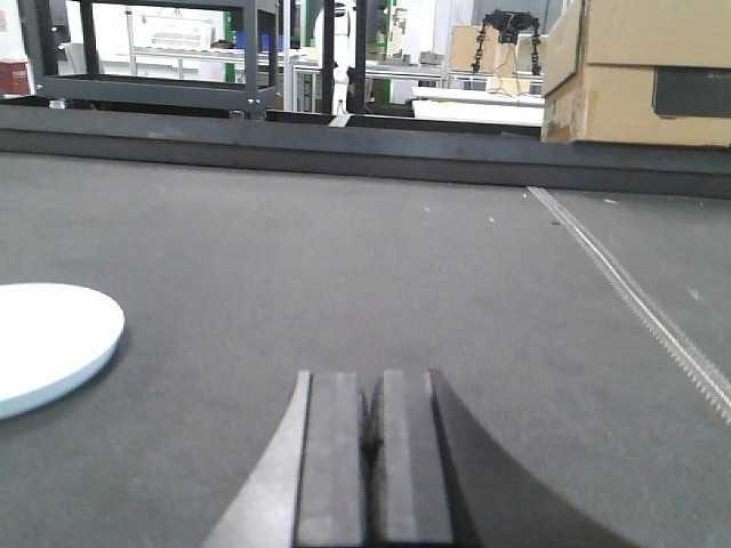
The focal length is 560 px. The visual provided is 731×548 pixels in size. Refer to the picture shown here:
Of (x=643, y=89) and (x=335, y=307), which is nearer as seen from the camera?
(x=335, y=307)

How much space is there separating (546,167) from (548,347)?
22.05 inches

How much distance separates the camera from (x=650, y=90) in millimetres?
901

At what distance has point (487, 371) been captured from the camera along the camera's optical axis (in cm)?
43.9

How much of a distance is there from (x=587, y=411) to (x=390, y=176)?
0.649m

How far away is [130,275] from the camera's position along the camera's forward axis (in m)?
0.570

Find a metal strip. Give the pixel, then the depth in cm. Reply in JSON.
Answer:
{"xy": [640, 301], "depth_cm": 56.7}

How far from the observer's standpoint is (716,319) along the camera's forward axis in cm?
53.4

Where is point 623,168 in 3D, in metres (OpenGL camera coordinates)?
(0.431, 0.146, -0.951)

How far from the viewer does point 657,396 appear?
1.362 ft

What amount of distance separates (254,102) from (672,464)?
4.945ft

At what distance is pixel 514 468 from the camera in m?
0.087

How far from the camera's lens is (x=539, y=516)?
2.87 inches

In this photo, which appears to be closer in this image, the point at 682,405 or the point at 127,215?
the point at 682,405

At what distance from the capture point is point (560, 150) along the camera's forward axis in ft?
3.123

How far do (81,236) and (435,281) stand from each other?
1.349 ft

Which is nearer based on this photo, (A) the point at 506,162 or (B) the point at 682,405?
(B) the point at 682,405

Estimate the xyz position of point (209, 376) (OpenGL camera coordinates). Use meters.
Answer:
(-0.114, -0.089, -0.416)

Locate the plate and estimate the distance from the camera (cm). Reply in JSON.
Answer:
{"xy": [51, 340], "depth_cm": 43.8}
